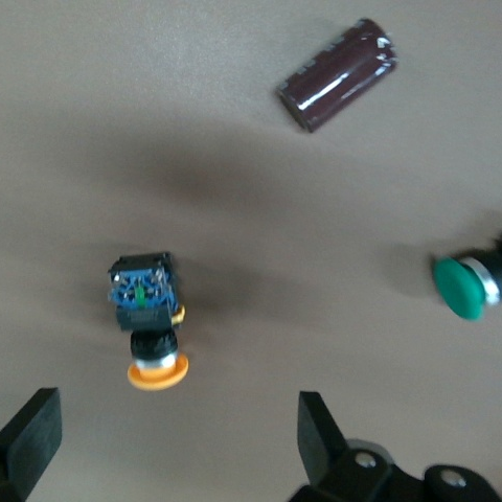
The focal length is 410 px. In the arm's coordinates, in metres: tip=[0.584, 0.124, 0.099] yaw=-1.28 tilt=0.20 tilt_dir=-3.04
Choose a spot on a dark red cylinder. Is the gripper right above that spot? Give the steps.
Dark red cylinder: at (338, 74)
Going straight down, the gripper lands at: (197, 295)
Gap right in the picture ≈ 0.073 m
Gap up in the picture ≈ 0.128 m
Picture right, in the arm's axes = (cos(yaw), sin(yaw)) = (cos(-1.28), sin(-1.28)) = (0.287, -0.958)
Picture up, in the arm's axes = (-sin(yaw), cos(yaw)) = (0.958, 0.287)
Move = gap right × picture right + gap up × picture up = 0.073 × (0.287, -0.958) + 0.128 × (0.958, 0.287) = (0.144, -0.033) m
Goal = tip + move = (0.584, 0.124) + (0.144, -0.033) = (0.728, 0.091) m
Distance to move = √(0.144² + (-0.033)²) = 0.148 m
Lined up (within 0.02 m)? 0.148 ≥ 0.02, so no
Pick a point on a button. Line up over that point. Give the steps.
Button: at (149, 324)
Going straight down, the gripper lands at: (197, 295)
Gap right in the picture ≈ -0.027 m
Gap up in the picture ≈ -0.007 m
Picture right, in the arm's axes = (cos(yaw), sin(yaw)) = (cos(-1.28), sin(-1.28)) = (0.287, -0.958)
Picture up, in the arm's axes = (-sin(yaw), cos(yaw)) = (0.958, 0.287)
Move = gap right × picture right + gap up × picture up = -0.027 × (0.287, -0.958) + (-0.007) × (0.958, 0.287) = (-0.014, 0.024) m
Goal = tip + move = (0.584, 0.124) + (-0.014, 0.024) = (0.570, 0.148) m
Distance to move = √((-0.014)² + 0.024²) = 0.028 m
Lined up before moving (within 0.02 m)? 0.028 ≥ 0.02, so no
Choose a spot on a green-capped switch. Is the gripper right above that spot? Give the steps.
Green-capped switch: at (475, 281)
Going straight down, the gripper lands at: (197, 295)
Gap right in the picture ≈ 0.158 m
Gap up in the picture ≈ 0.019 m
Picture right, in the arm's axes = (cos(yaw), sin(yaw)) = (cos(-1.28), sin(-1.28)) = (0.287, -0.958)
Picture up, in the arm's axes = (-sin(yaw), cos(yaw)) = (0.958, 0.287)
Move = gap right × picture right + gap up × picture up = 0.158 × (0.287, -0.958) + 0.019 × (0.958, 0.287) = (0.064, -0.146) m
Goal = tip + move = (0.584, 0.124) + (0.064, -0.146) = (0.648, -0.022) m
Distance to move = √(0.064² + (-0.146)²) = 0.159 m
Lined up (within 0.02 m)? 0.159 ≥ 0.02, so no
